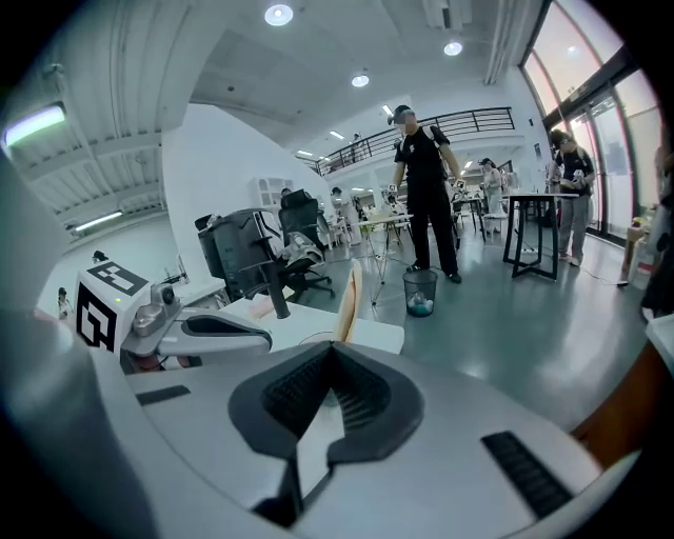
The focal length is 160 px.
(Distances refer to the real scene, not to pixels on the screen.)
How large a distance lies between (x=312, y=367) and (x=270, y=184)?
142.04 inches

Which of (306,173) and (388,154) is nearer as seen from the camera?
(306,173)

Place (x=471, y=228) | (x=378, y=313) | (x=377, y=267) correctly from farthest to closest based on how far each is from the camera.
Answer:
(x=471, y=228), (x=377, y=267), (x=378, y=313)

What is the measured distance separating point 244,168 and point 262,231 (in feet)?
6.695

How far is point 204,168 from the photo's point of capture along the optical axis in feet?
6.381

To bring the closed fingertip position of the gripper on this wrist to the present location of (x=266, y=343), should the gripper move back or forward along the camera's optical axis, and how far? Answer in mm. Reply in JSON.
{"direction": "forward", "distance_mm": 40}

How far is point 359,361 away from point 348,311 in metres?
0.054

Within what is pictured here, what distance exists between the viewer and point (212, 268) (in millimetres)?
1722

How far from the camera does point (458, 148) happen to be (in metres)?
3.493

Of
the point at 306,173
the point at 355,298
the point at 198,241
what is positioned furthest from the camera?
the point at 306,173

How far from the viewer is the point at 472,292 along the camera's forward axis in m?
1.075

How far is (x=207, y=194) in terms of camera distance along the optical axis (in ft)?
6.697

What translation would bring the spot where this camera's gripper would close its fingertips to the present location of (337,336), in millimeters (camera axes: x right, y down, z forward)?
(8, 11, 34)

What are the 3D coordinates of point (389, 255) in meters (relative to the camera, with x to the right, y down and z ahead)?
(0.844, -0.185, 2.466)

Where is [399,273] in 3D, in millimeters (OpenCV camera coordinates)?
(736, 74, 1775)

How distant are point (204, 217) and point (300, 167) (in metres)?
2.929

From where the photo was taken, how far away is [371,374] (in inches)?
3.04

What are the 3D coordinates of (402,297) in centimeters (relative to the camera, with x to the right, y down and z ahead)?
(57.4, 26.4, 130.3)

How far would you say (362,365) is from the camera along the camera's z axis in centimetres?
8.0

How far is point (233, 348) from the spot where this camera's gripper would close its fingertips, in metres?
0.092

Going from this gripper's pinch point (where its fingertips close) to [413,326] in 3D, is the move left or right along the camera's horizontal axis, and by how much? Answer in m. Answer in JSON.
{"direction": "right", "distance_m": 0.514}

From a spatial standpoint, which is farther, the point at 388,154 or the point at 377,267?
the point at 388,154

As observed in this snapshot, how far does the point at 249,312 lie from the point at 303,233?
1229mm

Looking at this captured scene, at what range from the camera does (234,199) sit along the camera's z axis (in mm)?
2449

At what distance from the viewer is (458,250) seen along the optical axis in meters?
2.004

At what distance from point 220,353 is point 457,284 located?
165.6 cm
